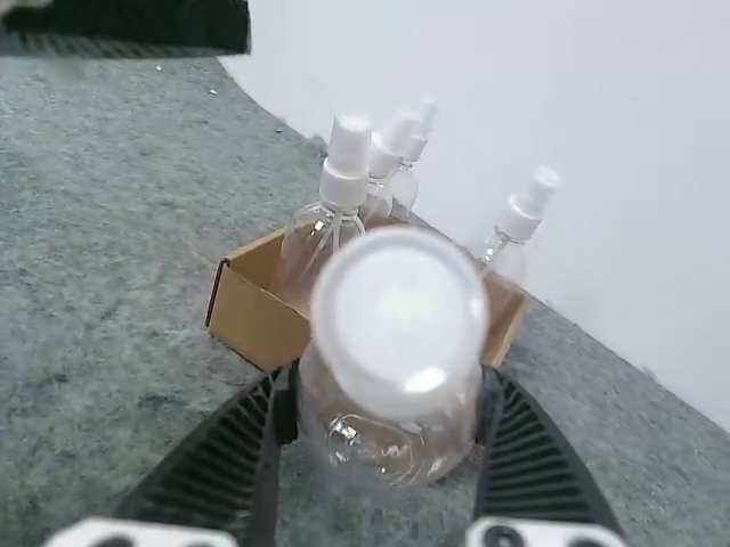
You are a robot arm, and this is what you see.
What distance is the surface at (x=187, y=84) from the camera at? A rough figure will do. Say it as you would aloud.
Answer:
Fifty-seven centimetres
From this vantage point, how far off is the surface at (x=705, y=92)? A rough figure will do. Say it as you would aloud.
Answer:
Thirty-seven centimetres
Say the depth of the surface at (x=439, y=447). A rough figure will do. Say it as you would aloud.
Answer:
Twelve centimetres
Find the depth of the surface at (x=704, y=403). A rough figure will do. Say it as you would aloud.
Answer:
Forty-one centimetres
